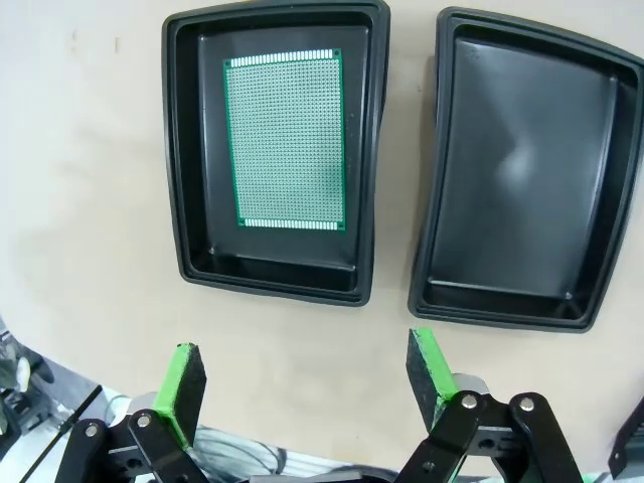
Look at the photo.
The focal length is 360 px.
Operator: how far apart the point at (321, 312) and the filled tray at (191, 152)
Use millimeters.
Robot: Straight line: 154 millimeters.
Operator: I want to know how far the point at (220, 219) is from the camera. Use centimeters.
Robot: About 26.5 centimeters from the camera.
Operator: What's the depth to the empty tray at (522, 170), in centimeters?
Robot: Close to 20.5 centimeters.
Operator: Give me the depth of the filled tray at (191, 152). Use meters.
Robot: Depth: 0.234 meters.
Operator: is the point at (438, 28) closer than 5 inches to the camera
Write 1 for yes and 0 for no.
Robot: 0
